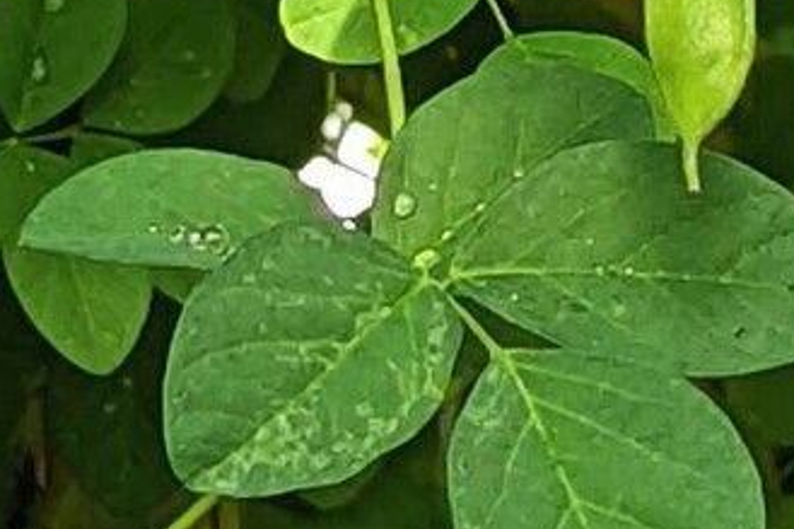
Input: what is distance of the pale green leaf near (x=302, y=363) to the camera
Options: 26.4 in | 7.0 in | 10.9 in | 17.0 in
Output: 17.0 in
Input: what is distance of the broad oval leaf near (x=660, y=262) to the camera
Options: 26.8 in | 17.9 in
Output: 17.9 in
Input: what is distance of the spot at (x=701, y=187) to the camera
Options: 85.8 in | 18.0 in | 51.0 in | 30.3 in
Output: 18.0 in
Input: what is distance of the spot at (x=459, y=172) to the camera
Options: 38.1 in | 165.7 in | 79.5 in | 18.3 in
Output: 18.3 in
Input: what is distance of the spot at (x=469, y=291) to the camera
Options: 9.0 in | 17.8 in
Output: 17.8 in
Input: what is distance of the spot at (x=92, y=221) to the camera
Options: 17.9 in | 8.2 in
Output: 17.9 in
